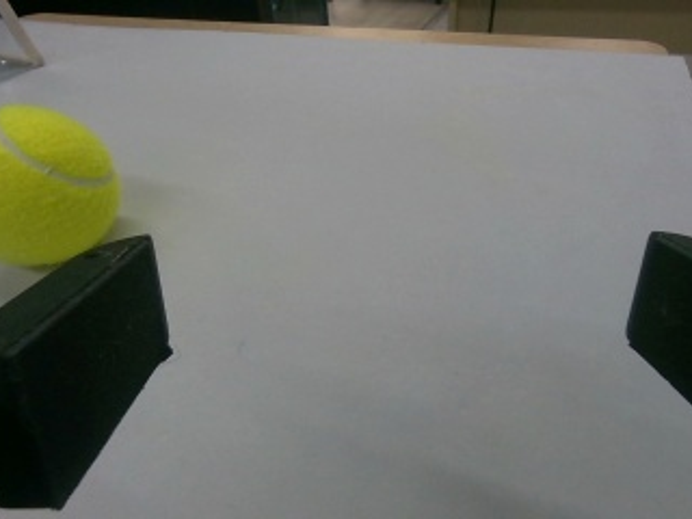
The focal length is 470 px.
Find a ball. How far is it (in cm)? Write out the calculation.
Pixel: (20, 184)
Endpoints: (23, 104), (23, 264)
Size in the image = 264 - 104 = 160 px
Actual size ≈ 6.3 cm
Depth = focal length * actual size / size in the image = 470 * 6.3 / 160 = 18.5 cm
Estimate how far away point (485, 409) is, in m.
0.143
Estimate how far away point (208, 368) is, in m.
0.163
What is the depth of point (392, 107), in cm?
30.8
